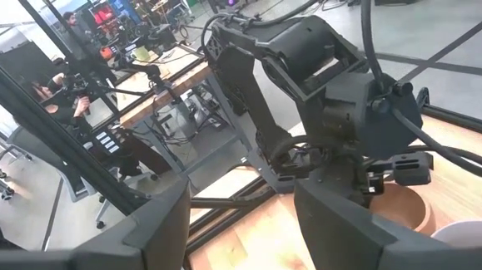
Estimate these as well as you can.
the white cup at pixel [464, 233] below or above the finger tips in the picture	below
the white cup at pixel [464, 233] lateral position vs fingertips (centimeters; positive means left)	-24.6
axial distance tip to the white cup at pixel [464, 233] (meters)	0.141
